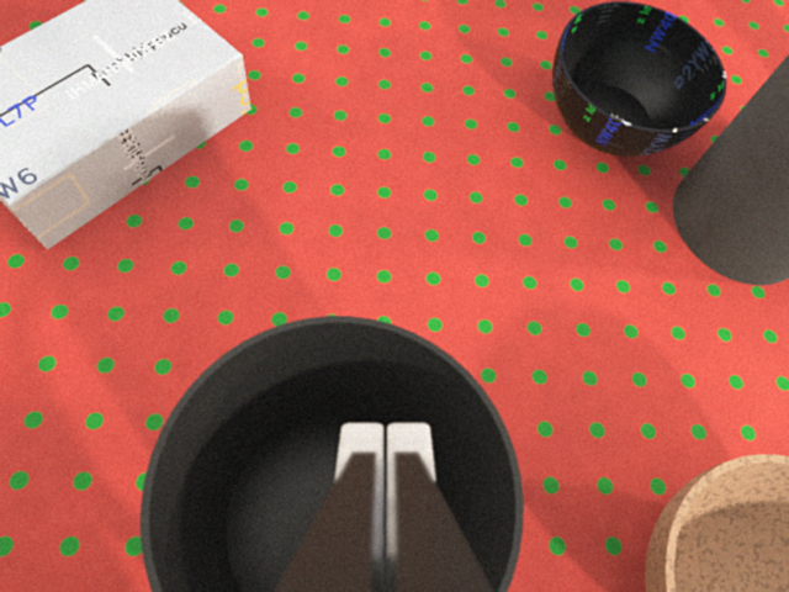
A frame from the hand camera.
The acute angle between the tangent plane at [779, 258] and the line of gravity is 2°.
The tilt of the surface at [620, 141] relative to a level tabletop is 78°.
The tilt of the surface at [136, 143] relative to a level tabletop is 90°.
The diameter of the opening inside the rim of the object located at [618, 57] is 3.3 in.
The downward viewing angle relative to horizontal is 65°.
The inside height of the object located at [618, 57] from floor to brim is 1.6 in.
